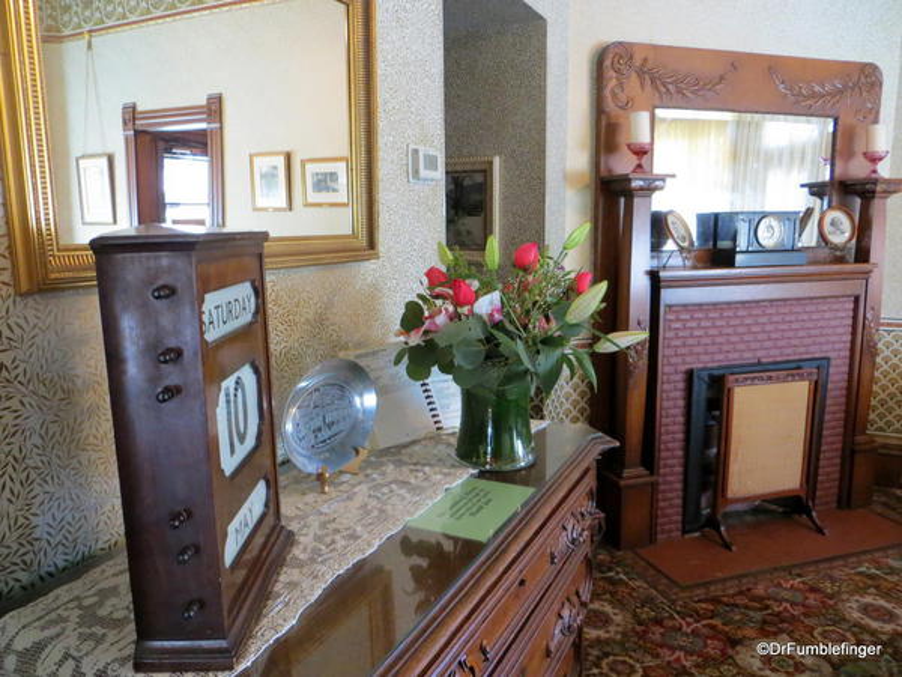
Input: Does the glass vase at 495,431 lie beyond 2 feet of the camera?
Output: yes
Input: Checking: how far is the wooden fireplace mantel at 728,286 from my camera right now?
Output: approximately 10.7 feet
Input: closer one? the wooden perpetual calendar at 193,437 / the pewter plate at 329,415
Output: the wooden perpetual calendar
